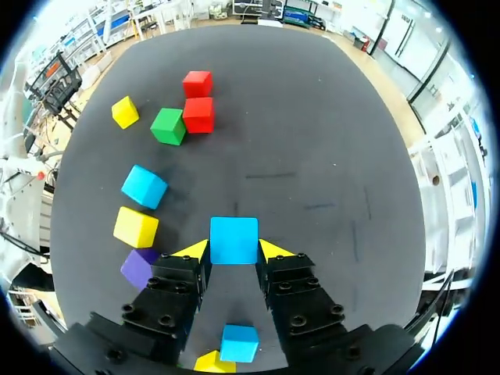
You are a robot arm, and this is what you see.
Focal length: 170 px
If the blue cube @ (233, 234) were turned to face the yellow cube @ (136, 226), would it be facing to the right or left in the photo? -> Left.
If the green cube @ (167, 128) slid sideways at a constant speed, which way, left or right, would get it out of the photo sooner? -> Left.
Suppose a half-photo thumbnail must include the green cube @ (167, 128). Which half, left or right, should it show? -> Left.
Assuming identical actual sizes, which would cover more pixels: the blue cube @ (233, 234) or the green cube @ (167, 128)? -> The blue cube.
